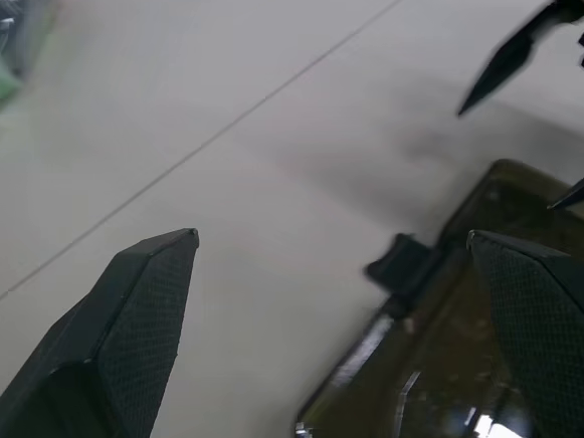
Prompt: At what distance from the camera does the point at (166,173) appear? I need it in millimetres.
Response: 239 millimetres

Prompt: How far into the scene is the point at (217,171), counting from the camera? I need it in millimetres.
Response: 240 millimetres

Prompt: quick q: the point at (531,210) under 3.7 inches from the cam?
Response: No

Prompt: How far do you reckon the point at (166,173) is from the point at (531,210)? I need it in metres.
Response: 0.210 metres

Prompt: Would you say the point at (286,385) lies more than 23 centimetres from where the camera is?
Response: No

